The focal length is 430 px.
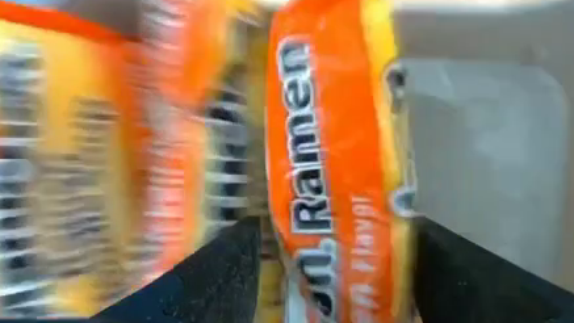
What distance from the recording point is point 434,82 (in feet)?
0.590

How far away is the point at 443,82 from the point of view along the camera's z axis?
17.9cm

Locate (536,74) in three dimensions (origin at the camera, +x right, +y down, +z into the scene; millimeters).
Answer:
(101, -35, 170)

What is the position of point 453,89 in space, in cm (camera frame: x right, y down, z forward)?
(7.0, -3.0, 17.8)

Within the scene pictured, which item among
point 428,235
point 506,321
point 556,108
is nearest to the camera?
point 506,321

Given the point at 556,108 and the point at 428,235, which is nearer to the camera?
the point at 428,235

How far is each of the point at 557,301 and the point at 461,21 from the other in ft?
0.468

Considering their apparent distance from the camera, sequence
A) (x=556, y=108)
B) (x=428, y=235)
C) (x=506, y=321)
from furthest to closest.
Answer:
(x=556, y=108) > (x=428, y=235) > (x=506, y=321)

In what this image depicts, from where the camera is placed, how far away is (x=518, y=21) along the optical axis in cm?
17.1

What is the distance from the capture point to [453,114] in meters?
0.178

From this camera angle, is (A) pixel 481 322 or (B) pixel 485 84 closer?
(A) pixel 481 322

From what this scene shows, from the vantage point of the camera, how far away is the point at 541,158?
0.170 m

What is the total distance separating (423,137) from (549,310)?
127mm

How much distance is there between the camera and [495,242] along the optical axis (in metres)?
0.176

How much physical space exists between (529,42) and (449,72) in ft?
0.108

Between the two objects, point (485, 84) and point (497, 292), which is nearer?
point (497, 292)

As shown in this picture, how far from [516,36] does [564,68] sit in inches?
0.89

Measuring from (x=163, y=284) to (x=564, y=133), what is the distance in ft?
0.549

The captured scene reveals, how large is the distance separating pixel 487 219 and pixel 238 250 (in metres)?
0.132

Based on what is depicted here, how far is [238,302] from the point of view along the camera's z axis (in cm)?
8.1

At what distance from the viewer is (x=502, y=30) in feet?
0.566

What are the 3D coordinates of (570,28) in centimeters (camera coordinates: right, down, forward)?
(11.3, -5.3, 16.6)

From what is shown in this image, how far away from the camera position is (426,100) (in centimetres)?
18.1
